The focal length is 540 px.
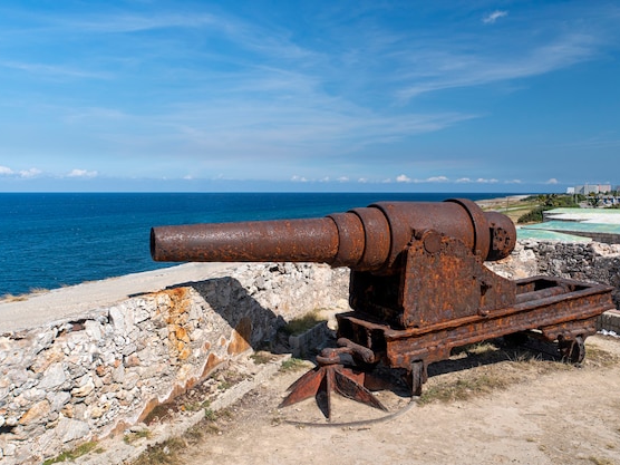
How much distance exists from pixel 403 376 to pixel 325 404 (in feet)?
3.02

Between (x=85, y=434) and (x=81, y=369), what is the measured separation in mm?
497

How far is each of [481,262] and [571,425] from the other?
1743 millimetres

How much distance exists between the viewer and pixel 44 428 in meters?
3.89

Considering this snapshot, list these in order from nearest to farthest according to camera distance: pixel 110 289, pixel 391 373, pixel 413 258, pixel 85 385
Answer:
1. pixel 85 385
2. pixel 413 258
3. pixel 391 373
4. pixel 110 289

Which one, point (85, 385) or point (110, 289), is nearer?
point (85, 385)

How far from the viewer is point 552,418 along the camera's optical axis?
5003 mm

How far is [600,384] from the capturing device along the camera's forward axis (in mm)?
5843

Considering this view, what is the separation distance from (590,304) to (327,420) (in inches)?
142

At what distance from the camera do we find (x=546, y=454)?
432cm

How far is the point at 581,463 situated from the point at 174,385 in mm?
3590

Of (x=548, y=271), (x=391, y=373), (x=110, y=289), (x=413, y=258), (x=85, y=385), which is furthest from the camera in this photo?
(x=110, y=289)

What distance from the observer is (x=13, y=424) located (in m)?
3.71

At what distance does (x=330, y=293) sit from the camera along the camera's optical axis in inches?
354

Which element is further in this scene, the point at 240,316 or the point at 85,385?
the point at 240,316

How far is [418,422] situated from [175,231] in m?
2.81

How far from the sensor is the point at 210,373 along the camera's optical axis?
18.8 feet

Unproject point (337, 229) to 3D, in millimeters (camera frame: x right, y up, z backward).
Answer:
(261, 31, -5116)

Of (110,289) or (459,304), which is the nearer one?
(459,304)

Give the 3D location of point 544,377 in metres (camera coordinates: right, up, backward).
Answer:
(2.68, -1.65, -6.06)

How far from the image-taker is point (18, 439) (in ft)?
12.3

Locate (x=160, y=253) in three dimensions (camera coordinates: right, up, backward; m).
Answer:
(-1.25, -0.18, -4.52)

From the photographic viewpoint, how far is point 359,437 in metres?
4.68
